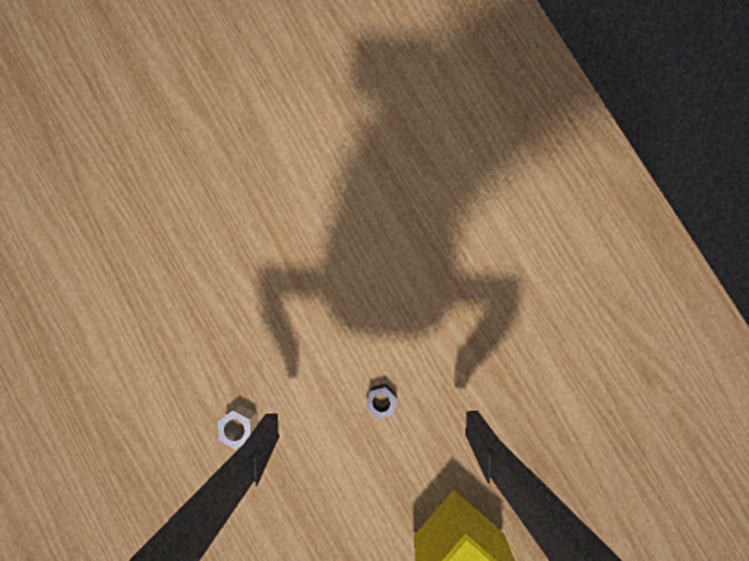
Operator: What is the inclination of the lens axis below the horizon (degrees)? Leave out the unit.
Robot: 86
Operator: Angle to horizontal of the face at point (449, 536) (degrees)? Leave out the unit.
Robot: 90
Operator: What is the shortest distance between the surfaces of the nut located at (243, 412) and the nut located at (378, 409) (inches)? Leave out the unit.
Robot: 2.7
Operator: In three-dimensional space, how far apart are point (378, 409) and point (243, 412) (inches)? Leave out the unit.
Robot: 3.1
